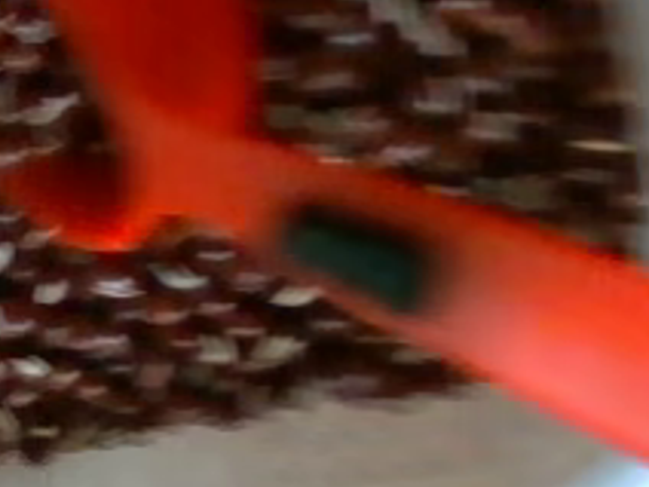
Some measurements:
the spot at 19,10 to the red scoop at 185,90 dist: 3.1 centimeters
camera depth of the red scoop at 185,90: 12.7 centimeters
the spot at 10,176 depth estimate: 14.9 centimeters
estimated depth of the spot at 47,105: 14.4 centimeters
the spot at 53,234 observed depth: 14.9 centimeters
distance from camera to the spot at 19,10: 13.9 centimeters
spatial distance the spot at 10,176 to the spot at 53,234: 1.1 centimeters
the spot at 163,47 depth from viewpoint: 12.6 centimeters
